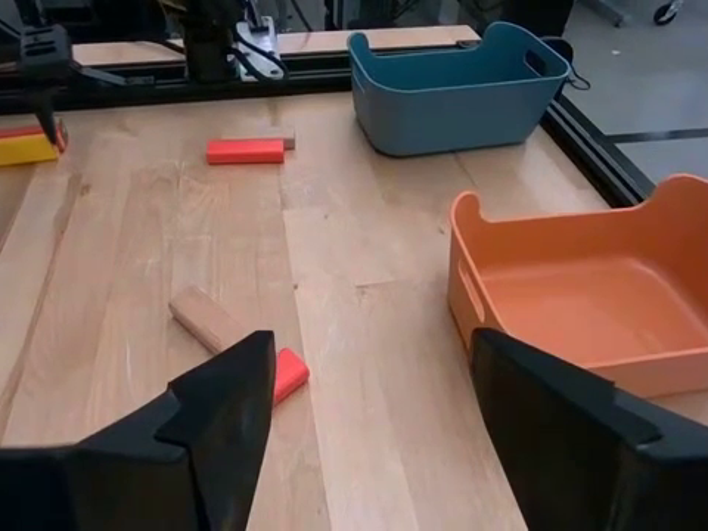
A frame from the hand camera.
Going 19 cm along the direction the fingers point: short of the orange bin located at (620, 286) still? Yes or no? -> Yes.
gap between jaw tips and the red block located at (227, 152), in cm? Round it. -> The red block located at (227, 152) is 39 cm away.
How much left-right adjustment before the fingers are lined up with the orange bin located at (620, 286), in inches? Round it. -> That's 8 in right.
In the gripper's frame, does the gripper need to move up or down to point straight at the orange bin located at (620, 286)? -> In the gripper's own frame, the vertical direction toward the orange bin located at (620, 286) is down.
